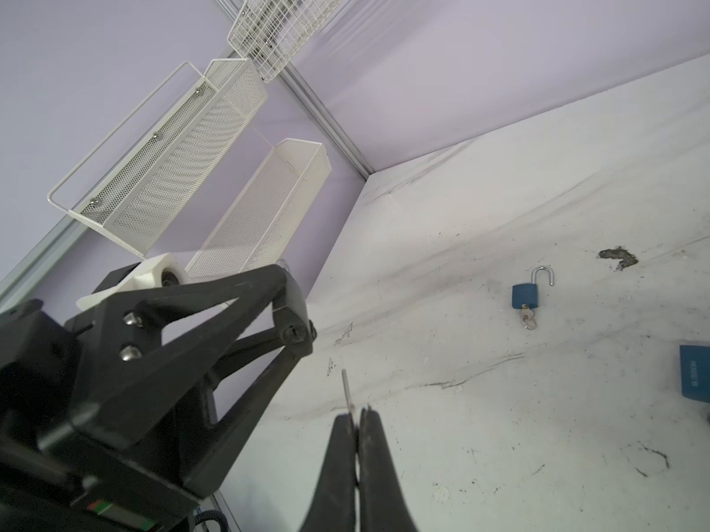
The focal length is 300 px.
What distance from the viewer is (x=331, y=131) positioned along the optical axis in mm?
755

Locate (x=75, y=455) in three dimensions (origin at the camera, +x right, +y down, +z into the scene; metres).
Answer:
(-0.082, 0.052, 0.089)

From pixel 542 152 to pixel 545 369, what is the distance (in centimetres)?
30.7

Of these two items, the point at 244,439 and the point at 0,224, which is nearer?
the point at 244,439

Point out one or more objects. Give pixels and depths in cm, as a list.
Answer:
- small silver key [346,391]: 42.2 cm

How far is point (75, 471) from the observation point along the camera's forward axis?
0.095 meters

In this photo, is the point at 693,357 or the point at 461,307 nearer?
the point at 693,357

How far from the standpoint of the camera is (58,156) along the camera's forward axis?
438mm

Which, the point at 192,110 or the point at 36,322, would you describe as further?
the point at 192,110

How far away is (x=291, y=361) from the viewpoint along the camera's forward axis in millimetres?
147

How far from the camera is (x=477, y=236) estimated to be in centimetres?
43.6

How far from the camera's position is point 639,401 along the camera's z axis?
23.6 centimetres

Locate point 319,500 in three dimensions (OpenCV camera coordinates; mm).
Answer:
(-7, 45, 63)

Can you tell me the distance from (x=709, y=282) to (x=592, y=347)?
98 millimetres

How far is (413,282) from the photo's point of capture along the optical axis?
47.1 cm

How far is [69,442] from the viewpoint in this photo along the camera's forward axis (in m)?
0.087

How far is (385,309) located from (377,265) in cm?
10.1

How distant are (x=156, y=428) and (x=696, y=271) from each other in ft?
1.304
